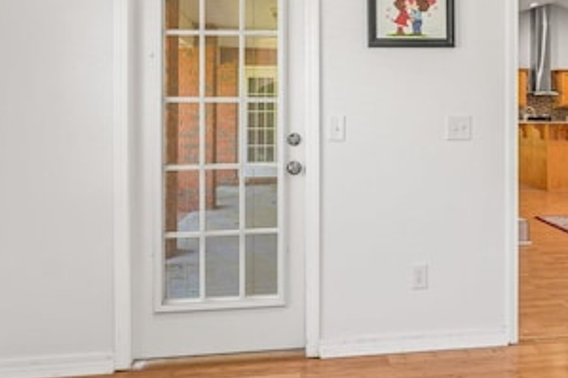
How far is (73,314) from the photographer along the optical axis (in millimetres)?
2998

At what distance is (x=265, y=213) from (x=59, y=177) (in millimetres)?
923

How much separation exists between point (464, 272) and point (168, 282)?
1437mm

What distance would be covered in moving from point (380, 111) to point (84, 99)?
1347mm

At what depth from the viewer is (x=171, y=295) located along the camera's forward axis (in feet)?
10.2

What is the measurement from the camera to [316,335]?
299 cm

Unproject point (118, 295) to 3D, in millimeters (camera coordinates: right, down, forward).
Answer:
(-722, 469, 2983)

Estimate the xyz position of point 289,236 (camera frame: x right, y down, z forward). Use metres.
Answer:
(0.04, 0.23, 3.06)

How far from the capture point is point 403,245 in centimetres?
295

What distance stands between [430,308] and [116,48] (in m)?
1.92

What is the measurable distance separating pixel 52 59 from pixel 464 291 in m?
2.21

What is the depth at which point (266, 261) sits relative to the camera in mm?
3072

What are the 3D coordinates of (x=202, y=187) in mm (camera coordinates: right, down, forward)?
(-376, -17, 3048)

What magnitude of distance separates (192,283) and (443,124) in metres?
1.44

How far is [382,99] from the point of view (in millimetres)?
2873

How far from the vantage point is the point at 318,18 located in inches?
111

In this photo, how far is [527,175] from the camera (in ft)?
28.2

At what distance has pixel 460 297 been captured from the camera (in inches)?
117
